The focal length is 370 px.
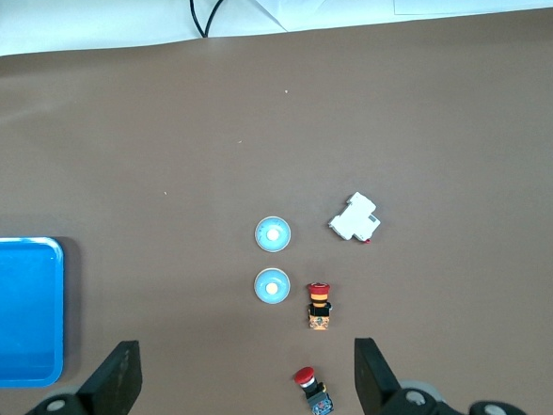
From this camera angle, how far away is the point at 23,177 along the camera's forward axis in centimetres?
67.7

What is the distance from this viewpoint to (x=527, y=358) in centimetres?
64.6

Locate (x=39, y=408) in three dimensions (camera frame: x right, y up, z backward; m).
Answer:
(-0.067, -0.057, -0.100)

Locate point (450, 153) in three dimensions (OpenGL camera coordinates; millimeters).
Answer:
(319, 98, -672)

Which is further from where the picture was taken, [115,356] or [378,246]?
[378,246]

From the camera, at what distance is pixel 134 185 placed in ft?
2.21

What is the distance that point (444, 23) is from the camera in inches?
27.12

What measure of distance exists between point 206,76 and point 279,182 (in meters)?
0.24

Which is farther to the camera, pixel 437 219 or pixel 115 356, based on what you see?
pixel 437 219

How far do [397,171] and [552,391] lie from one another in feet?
1.56

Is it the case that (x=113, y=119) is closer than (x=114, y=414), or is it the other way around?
(x=114, y=414)

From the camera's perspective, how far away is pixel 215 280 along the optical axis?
2.171 feet

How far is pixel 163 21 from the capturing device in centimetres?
69.7

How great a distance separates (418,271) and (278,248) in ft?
0.84

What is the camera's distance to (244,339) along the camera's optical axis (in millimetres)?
654

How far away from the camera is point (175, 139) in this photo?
0.68 m

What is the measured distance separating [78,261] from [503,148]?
0.81 metres

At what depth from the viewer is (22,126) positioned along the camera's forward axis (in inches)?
26.94

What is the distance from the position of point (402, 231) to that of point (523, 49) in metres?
0.41

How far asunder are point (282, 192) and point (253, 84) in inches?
8.31

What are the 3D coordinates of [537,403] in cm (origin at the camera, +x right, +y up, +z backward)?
(46.1, -34.6, -64.0)
